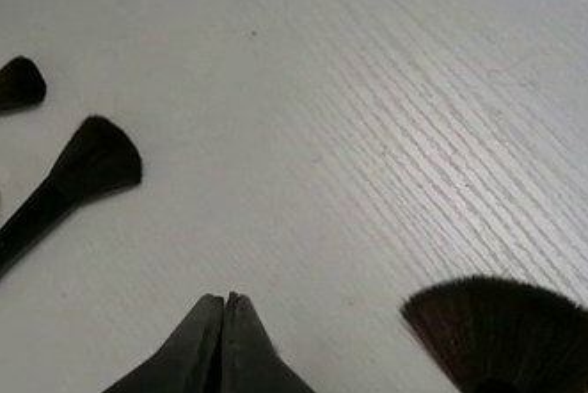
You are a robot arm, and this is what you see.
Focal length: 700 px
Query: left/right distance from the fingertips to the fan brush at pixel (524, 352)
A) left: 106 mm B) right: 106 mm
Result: B
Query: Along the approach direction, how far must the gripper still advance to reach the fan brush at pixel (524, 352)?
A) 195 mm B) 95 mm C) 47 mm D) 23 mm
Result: C
